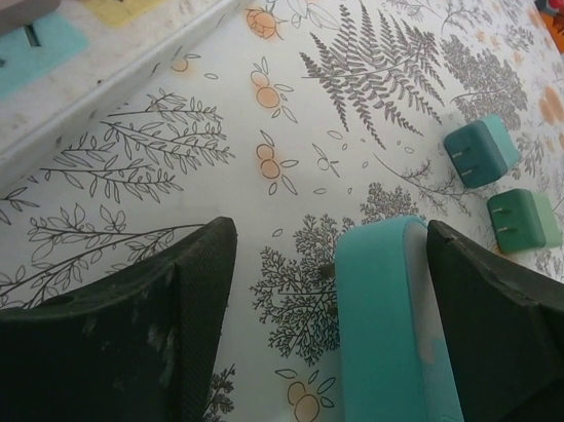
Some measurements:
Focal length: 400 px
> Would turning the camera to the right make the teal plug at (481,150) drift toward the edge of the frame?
no
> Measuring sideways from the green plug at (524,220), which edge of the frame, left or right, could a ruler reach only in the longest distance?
left
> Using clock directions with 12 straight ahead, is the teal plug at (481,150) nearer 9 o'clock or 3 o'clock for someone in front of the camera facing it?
9 o'clock
